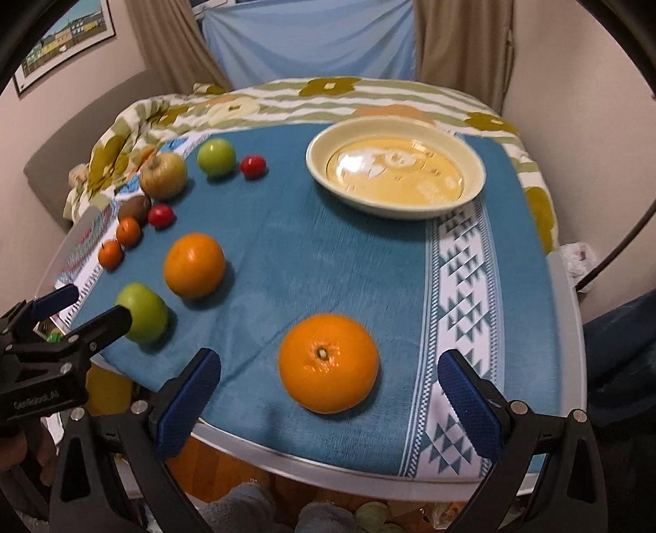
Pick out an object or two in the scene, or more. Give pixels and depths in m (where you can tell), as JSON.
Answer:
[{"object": "orange", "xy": [328, 363], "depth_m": 0.130}, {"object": "blue cloth", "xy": [327, 264], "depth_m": 0.220}, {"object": "cream bowl", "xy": [323, 170]}]

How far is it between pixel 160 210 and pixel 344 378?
0.286 meters

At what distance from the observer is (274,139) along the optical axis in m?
0.368

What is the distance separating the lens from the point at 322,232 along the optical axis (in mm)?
241

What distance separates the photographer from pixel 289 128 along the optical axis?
38.9 centimetres

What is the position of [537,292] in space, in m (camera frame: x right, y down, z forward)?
(0.190, 0.021, 0.177)

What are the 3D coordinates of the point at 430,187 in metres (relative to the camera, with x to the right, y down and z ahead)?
(0.112, -0.087, 0.257)

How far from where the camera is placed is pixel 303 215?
0.842ft

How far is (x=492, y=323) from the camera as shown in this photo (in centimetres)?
17.2

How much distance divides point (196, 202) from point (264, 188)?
0.096 metres

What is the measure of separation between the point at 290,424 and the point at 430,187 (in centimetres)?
26.1

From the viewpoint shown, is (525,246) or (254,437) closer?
(254,437)

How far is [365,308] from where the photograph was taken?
193mm

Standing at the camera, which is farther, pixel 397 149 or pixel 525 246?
pixel 397 149

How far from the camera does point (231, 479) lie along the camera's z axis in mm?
611

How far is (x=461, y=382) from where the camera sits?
0.088 m

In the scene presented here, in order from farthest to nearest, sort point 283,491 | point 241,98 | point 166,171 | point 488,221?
point 241,98 > point 283,491 > point 166,171 > point 488,221

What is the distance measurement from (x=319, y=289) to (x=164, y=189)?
0.253 meters
